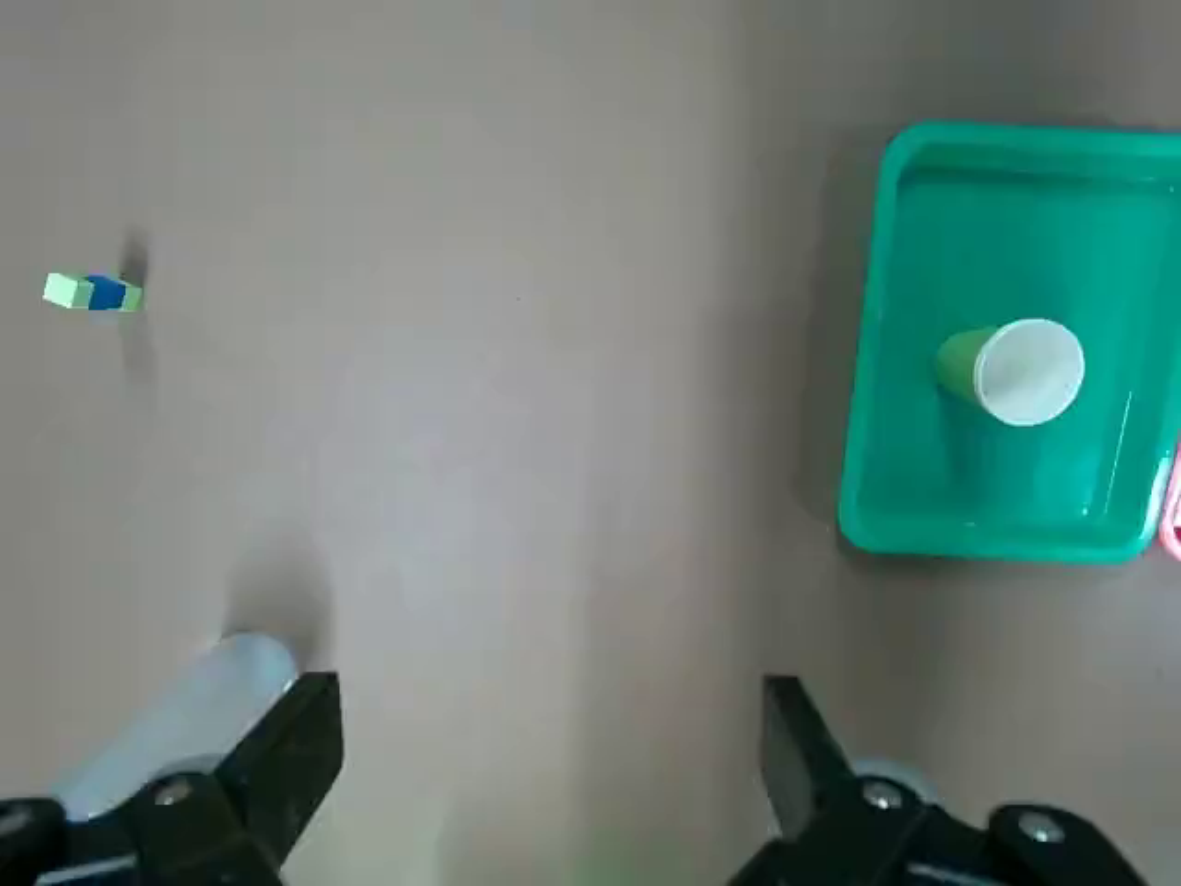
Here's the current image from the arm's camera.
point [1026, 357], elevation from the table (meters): 0.09
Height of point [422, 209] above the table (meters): 0.00
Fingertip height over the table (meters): 0.45
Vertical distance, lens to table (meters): 0.59
